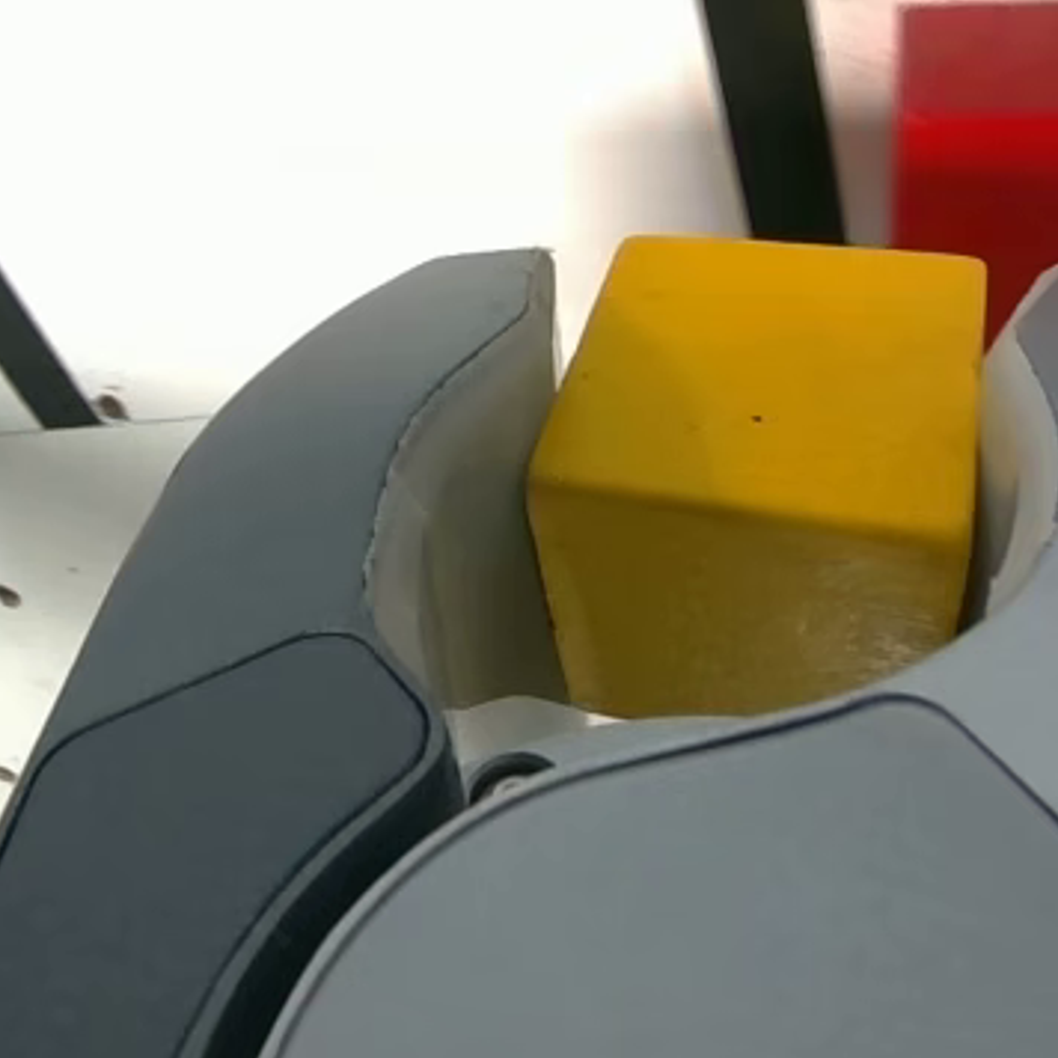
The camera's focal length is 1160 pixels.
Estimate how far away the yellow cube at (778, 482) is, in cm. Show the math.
Actual size ≈ 3.9 cm
Edges: (530, 470), (972, 493)
Size in pixels = √((972 − 530)² + (493 − 470)²) = 443 px
Distance from the camera = focal length × actual size ÷ size in pixels = 1160 × 3.9 ÷ 443 = 10.2 cm
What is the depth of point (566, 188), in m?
0.22
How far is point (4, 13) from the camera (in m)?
0.22
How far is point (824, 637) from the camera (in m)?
0.11
